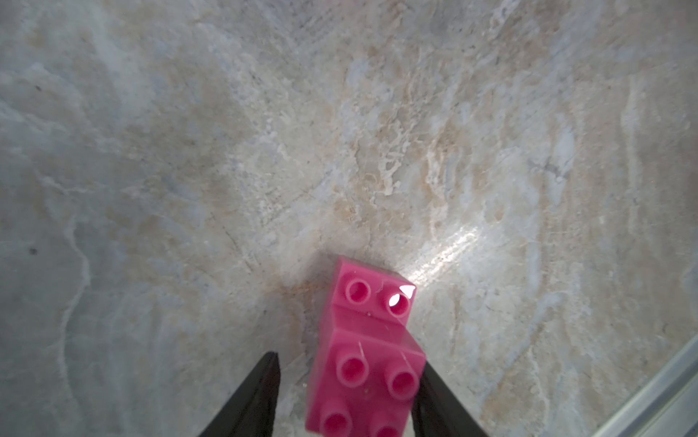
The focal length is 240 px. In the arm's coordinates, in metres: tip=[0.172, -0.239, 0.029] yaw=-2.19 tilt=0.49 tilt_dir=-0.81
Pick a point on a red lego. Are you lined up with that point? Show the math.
Red lego: at (369, 360)
Spot straight below the gripper: (344, 361)
Offset right in the picture ≈ 0.005 m
Offset up in the picture ≈ 0.011 m
Picture right, in the arm's axes = (cos(yaw), sin(yaw)) = (cos(-2.19), sin(-2.19)) = (-0.580, -0.814)
Picture up, in the arm's axes = (-sin(yaw), cos(yaw)) = (0.814, -0.580)
Move = offset right * picture right + offset up * picture up = 0.005 * (-0.580, -0.814) + 0.011 * (0.814, -0.580) = (0.006, -0.010) m
New position = tip + move = (0.172, -0.239) + (0.006, -0.010) = (0.178, -0.249) m
Distance to move = sqrt(0.006^2 + (-0.010)^2) = 0.012 m
Lined up (within 0.02 m)? 0.012 < 0.02, so yes
